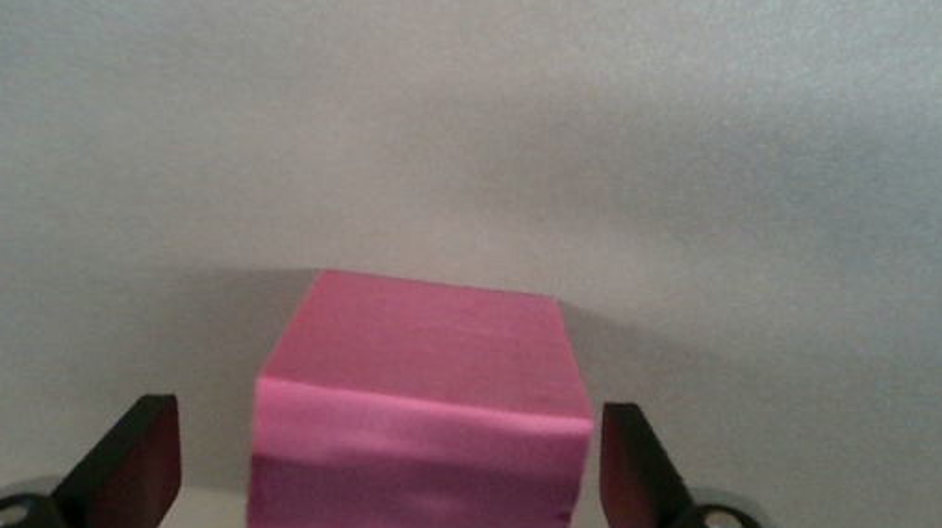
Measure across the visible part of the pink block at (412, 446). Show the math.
Physical span ≈ 5.7 cm
Opposite edges: (252, 434), (583, 459)
Span in the image = √((583 - 252)² + (459 - 434)²) = 332 px
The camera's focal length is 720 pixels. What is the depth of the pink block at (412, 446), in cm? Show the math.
Distance = focal length · physical span / span in the image = 720 · 5.7 / 332 = 12.4 cm
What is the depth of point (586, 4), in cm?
16.7
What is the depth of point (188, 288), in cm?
18.4
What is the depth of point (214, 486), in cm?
19.4
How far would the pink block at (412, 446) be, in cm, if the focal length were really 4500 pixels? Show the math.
Distance = focal length · physical span / span in the image = 4500 · 5.7 / 332 = 77.3 cm
